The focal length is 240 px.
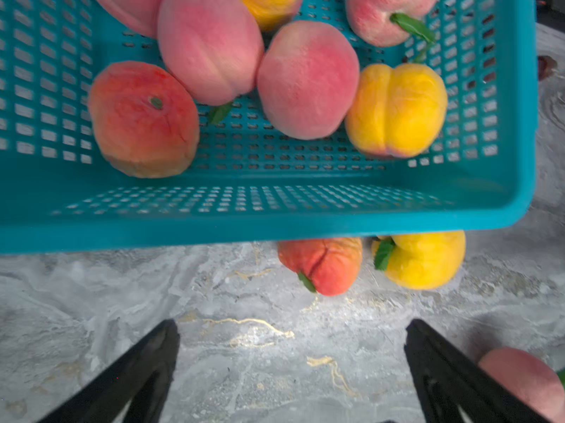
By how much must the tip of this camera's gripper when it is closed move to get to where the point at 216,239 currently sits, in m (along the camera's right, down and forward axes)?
(-0.039, -0.032, 0.029)

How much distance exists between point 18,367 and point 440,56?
435 mm

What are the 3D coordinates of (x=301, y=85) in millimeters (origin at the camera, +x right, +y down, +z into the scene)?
(13, -80, 155)

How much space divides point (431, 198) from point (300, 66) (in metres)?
0.137

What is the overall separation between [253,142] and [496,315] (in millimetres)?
343

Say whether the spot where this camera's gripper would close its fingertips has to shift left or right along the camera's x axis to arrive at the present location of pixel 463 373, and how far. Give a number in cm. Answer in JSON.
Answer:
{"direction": "right", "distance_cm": 4.8}

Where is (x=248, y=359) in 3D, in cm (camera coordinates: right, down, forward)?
(-3.2, 13.3, 23.6)

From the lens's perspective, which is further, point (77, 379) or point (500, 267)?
point (500, 267)

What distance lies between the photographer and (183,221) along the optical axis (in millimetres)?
123

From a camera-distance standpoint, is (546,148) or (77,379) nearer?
(77,379)

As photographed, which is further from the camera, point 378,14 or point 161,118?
point 378,14

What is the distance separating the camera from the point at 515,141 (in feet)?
0.514

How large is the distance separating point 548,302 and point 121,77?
1.639 ft

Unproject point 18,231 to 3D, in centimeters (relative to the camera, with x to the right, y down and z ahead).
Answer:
(-11.8, 0.8, 11.3)

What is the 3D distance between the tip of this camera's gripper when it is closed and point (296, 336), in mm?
161

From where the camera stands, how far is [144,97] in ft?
0.495

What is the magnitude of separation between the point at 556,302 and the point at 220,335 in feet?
1.365

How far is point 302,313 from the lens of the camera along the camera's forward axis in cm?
24.2

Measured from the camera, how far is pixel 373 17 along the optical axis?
0.657 ft

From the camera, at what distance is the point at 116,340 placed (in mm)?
218

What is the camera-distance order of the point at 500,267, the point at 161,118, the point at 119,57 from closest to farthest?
the point at 161,118
the point at 119,57
the point at 500,267

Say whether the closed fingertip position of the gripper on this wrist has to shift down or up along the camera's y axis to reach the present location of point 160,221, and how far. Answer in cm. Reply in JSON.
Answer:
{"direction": "up", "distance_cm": 4.2}

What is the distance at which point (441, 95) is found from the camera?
174 mm

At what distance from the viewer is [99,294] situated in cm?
21.5

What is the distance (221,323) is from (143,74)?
0.653 feet

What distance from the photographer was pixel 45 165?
0.512ft

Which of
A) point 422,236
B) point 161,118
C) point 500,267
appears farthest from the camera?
point 500,267
